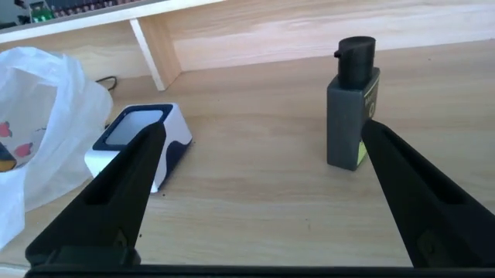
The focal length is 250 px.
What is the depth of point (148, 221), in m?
0.245
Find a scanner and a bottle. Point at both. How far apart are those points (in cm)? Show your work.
Scanner: pixel (139, 147), depth: about 9.9 cm
Bottle: pixel (352, 104), depth: about 23.1 cm
Difference in the image plane: about 14.3 cm
Depth difference = 23.1 - 9.9 = 13.2 cm
Distance = sqrt(difference in the image plane^2 + depth difference^2) = sqrt(14.3^2 + 13.2^2) = 19.5 cm
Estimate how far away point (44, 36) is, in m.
0.602
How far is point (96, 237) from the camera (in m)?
0.065
